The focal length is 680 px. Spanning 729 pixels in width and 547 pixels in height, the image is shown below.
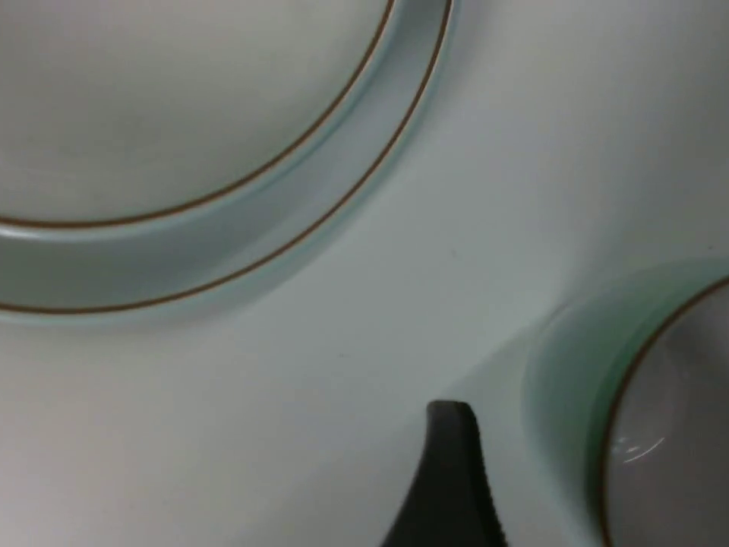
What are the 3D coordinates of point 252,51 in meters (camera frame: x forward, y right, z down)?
(0.168, -0.027, -0.054)

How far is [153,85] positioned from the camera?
16.6 cm

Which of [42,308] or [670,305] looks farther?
[670,305]

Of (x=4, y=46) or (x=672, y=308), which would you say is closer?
(x=4, y=46)

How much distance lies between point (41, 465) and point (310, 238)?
0.288 ft

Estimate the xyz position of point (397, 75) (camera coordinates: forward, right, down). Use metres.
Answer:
(0.169, 0.008, -0.049)

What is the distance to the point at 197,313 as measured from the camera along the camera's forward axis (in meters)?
0.177

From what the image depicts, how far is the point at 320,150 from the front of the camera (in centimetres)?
16.7

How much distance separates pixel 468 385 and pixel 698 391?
0.066 m

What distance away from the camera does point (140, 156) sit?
0.538ft

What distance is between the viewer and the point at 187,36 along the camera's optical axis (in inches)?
6.54

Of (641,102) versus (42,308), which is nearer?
(42,308)

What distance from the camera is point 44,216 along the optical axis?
0.162 metres

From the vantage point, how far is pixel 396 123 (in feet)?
0.556

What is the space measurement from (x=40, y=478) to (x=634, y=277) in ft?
0.540

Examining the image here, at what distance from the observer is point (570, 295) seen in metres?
0.188

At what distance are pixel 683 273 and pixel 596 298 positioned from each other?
2.6 centimetres

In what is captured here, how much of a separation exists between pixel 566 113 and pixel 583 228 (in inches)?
1.26

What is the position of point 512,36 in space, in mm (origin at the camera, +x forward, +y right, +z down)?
(188, 40, -65)

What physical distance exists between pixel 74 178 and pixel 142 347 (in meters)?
0.045

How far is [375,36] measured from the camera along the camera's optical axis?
0.557ft
